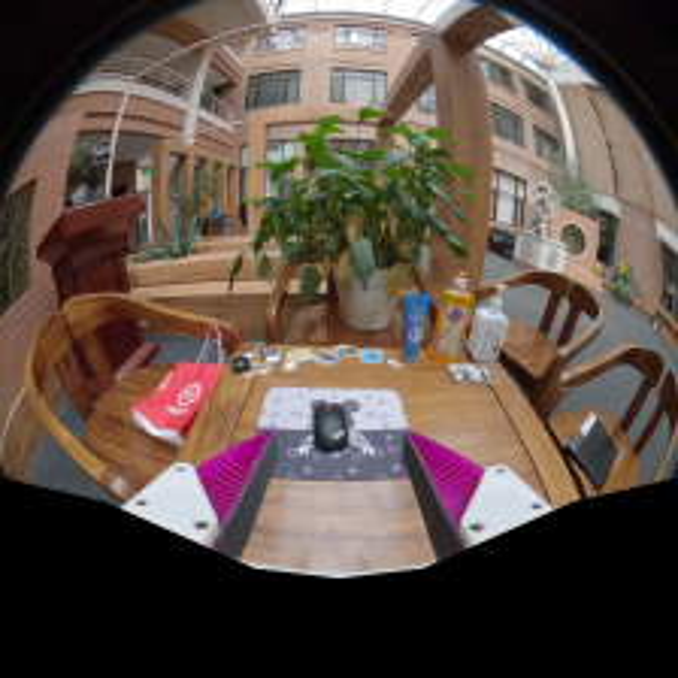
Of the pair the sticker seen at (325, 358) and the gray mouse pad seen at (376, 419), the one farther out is the sticker.
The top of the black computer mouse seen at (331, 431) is 1.2 inches above the table.
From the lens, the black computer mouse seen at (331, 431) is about 15.2 inches away.
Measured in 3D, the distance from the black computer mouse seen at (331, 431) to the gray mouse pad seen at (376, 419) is 3.9 inches.
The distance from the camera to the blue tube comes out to 22.0 inches.
